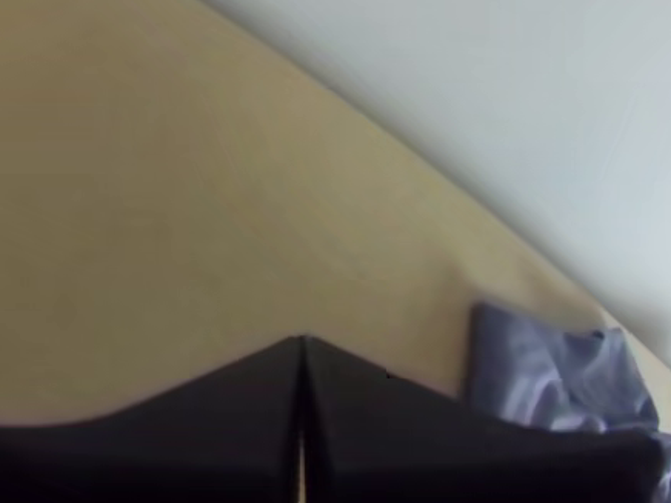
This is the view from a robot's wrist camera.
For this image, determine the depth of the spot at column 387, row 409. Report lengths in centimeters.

about 6.4cm

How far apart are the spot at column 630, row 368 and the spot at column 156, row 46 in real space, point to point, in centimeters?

about 52.5cm

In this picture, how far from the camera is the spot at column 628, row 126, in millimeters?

about 497mm

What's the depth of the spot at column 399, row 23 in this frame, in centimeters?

about 46.7cm

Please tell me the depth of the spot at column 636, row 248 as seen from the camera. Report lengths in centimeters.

about 63.2cm

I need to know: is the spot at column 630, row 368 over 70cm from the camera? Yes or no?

no

